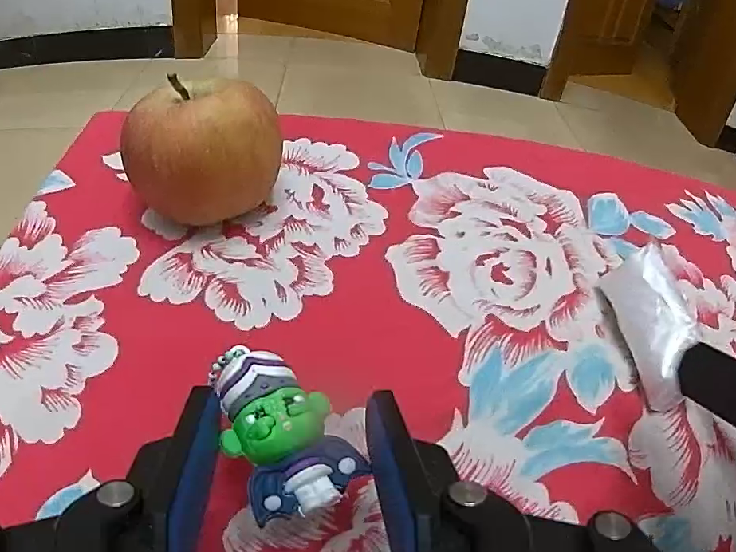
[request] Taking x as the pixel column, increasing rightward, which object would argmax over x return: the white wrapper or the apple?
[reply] the white wrapper
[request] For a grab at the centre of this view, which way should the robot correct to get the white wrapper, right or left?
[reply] right
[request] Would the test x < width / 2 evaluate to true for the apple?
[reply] yes
